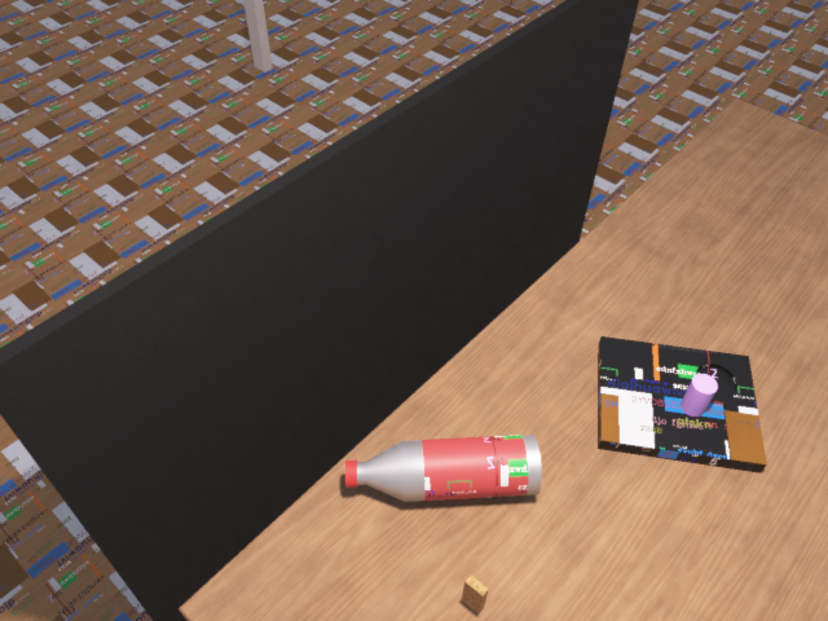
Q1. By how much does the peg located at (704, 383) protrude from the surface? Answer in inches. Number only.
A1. 2.0

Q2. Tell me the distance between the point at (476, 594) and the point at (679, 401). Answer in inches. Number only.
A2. 14.7

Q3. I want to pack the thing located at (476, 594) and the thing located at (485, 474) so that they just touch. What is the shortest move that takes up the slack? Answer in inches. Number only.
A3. 3.8

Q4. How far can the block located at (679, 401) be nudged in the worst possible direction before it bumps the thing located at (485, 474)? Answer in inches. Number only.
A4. 3.5

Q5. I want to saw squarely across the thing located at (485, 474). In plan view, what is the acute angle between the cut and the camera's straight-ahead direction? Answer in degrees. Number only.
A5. 4

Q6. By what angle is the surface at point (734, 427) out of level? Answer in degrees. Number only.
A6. 0

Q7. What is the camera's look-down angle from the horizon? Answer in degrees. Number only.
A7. 49

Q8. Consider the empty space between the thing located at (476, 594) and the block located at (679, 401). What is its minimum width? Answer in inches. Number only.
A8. 9.7

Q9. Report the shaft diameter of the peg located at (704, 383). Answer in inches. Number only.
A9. 1.2

